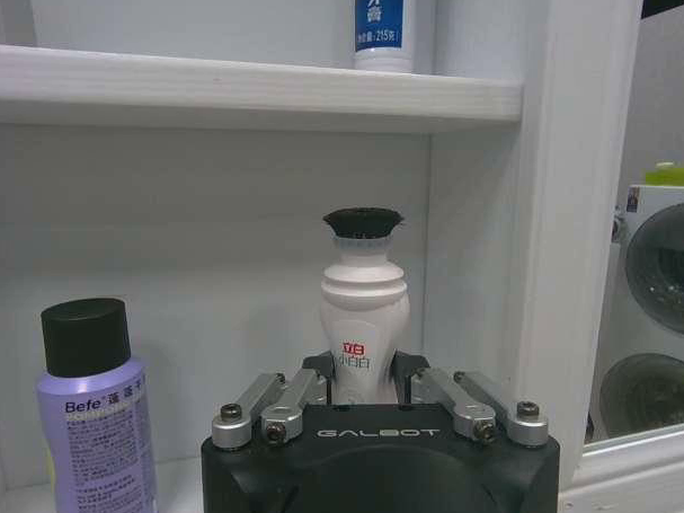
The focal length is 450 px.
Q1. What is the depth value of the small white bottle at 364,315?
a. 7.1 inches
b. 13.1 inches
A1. a.

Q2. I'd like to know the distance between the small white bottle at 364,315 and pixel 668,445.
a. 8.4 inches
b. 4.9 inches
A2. a.

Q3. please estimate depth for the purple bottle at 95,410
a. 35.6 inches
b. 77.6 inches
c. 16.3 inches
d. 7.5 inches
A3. d.

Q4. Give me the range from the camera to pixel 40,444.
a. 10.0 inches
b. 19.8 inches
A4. a.

